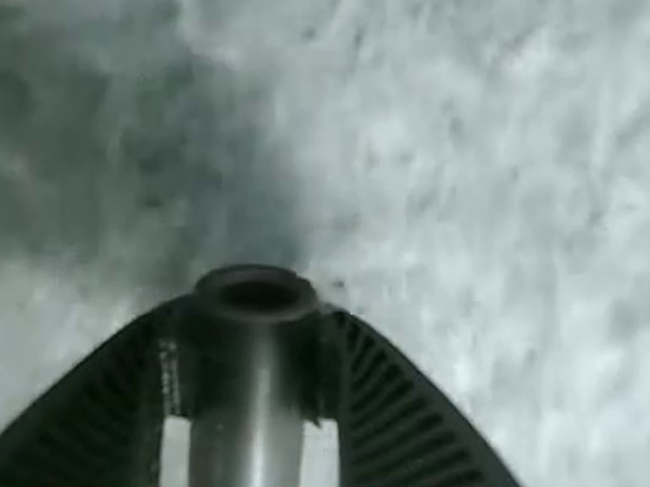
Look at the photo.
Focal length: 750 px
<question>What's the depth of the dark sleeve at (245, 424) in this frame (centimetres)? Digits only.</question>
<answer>11.5</answer>
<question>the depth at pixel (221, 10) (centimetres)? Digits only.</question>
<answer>11.8</answer>
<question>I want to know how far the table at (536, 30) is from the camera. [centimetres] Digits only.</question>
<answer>12.1</answer>
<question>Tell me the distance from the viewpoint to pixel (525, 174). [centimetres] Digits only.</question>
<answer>12.9</answer>
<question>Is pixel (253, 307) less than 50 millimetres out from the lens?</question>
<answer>no</answer>
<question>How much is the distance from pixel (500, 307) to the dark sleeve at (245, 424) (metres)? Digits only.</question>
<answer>0.051</answer>
